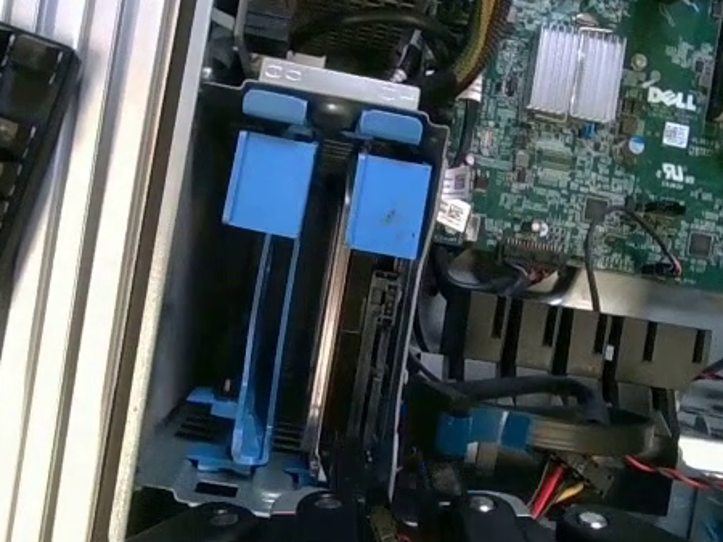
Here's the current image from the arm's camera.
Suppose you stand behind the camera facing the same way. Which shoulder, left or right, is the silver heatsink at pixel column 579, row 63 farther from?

left

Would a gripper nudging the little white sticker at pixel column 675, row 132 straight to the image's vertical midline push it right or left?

left

